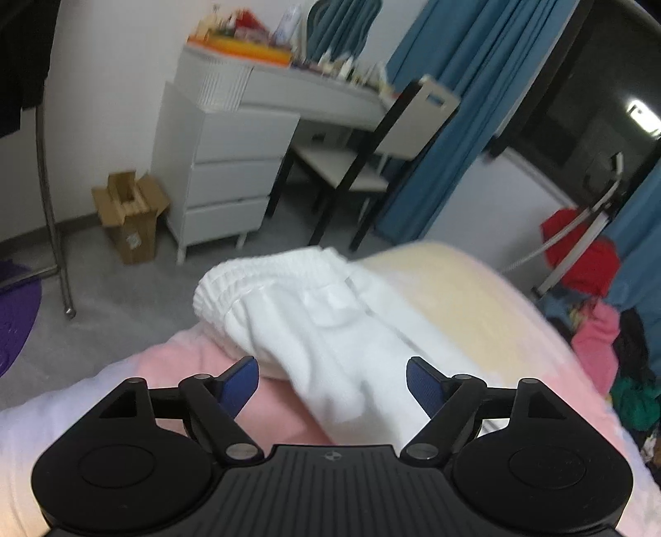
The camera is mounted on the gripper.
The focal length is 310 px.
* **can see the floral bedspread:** No.
* **depth of point (524, 150):** 1.44 m.
* **pastel bedspread (x, y):** (475, 297)
* **estimated depth of point (231, 56):** 0.72 m.
